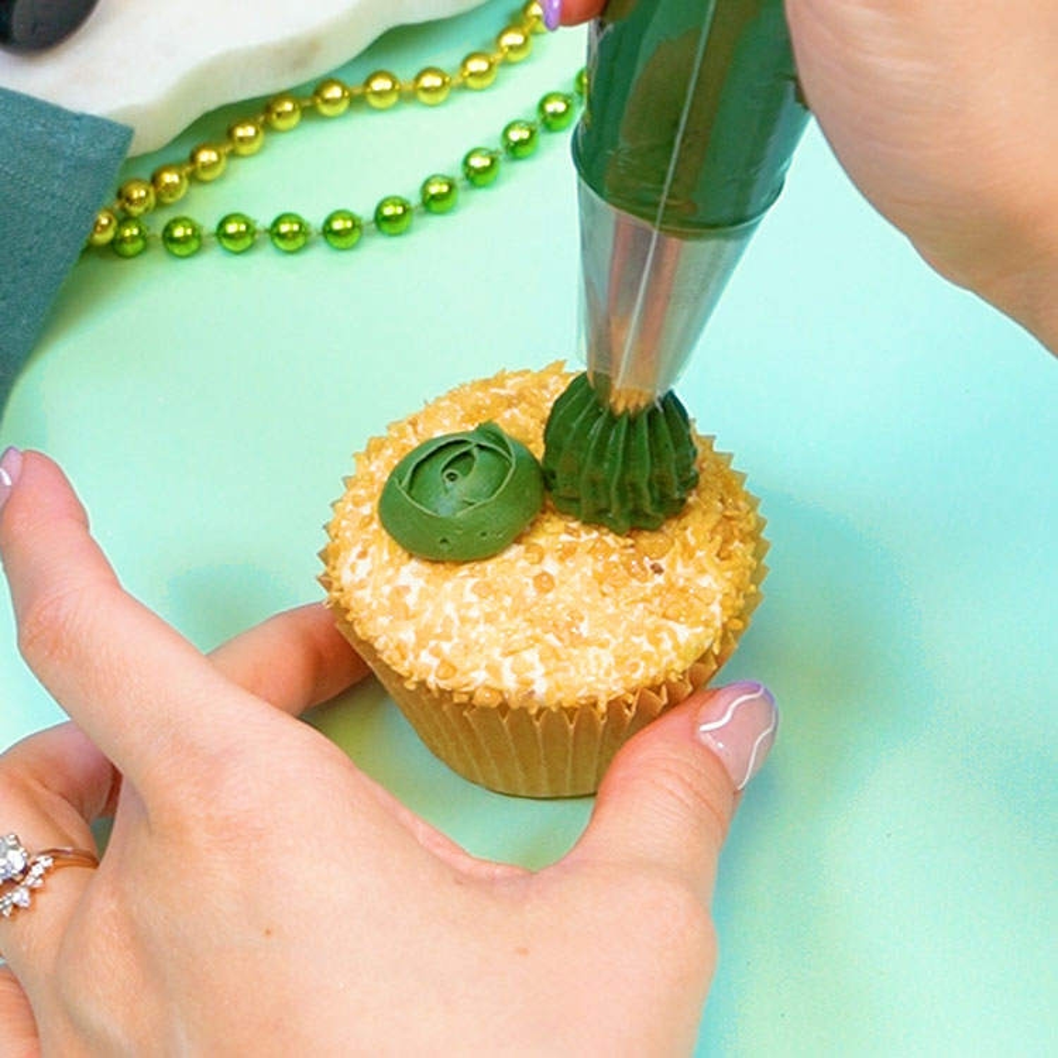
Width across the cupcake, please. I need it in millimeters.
66 millimetres.

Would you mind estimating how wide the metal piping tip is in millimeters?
19 millimetres.

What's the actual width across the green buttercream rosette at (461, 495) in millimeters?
26 millimetres.

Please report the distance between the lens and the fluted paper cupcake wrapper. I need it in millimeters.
334 millimetres.

